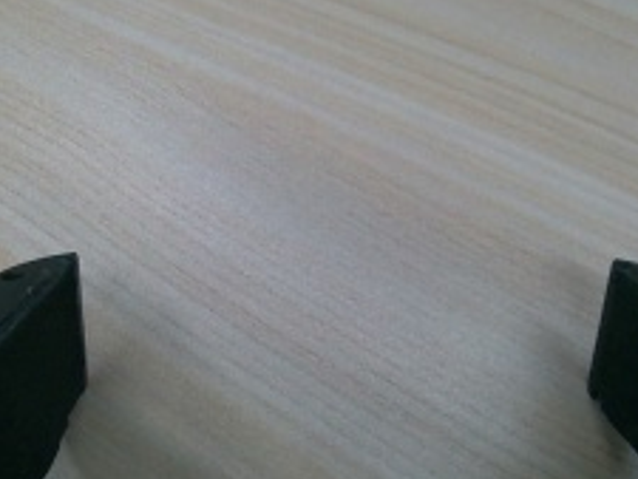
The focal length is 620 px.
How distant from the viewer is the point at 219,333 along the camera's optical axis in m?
0.107

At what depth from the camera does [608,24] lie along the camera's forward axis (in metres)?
0.149

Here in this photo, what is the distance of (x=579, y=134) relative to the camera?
0.435 ft

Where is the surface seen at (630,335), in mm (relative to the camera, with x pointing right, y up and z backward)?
(42, -13, -85)

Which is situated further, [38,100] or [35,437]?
[38,100]

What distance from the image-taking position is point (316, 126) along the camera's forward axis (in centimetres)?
12.9

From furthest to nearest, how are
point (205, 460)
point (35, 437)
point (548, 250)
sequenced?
1. point (548, 250)
2. point (205, 460)
3. point (35, 437)

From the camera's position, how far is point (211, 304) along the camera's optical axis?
11.0cm

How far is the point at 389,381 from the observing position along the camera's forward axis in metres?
0.105

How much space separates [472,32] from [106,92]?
0.084m

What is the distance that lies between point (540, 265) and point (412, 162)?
3.1 cm

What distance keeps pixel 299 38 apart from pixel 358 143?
3.2 cm

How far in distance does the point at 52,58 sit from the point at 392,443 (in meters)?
0.108

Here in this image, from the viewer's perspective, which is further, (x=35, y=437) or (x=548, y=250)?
(x=548, y=250)

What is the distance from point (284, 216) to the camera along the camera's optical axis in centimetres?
11.9

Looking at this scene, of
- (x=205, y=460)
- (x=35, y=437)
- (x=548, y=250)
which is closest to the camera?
(x=35, y=437)

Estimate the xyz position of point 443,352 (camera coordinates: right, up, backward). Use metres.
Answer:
(0.021, -0.020, -0.108)

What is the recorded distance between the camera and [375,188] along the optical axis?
12.3 cm

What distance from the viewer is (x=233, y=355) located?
106 mm

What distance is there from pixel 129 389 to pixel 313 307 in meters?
0.035

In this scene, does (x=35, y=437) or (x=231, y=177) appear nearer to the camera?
(x=35, y=437)

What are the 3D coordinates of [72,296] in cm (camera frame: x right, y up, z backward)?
(-3.2, -0.7, -7.7)
